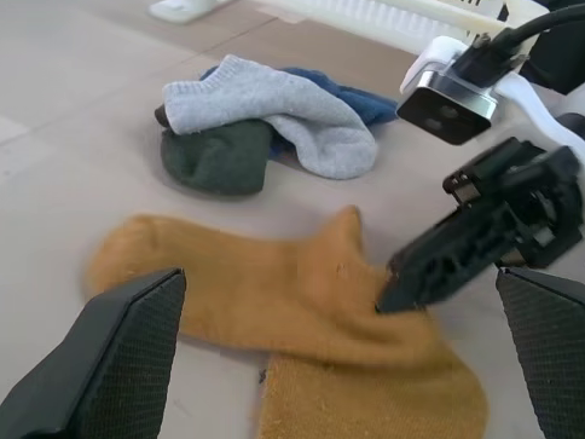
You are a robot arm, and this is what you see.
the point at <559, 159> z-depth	215 mm
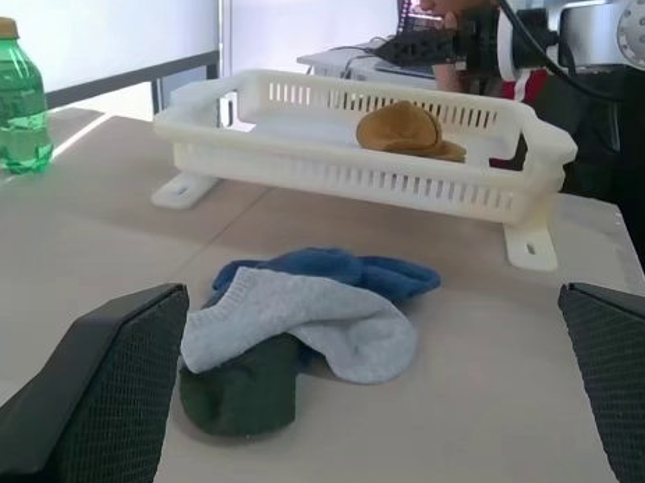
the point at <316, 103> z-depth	703 mm
